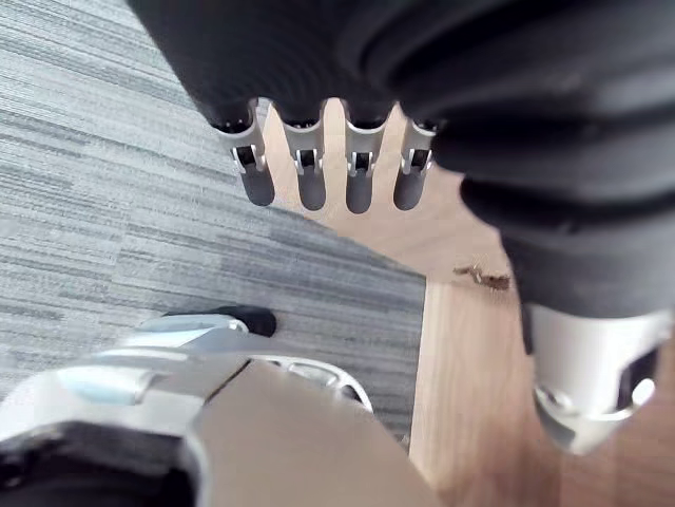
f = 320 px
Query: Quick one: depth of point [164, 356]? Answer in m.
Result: 0.137 m from the camera.
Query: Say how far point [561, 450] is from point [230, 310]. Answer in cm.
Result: Around 75.9 cm, point to point.
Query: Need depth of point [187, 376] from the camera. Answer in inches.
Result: Approximately 4.6 in.
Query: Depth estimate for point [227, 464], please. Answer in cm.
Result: It's 8.4 cm away.
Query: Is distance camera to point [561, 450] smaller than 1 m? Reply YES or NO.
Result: YES
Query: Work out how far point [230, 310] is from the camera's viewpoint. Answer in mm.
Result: Point [230, 310] sits about 558 mm away.
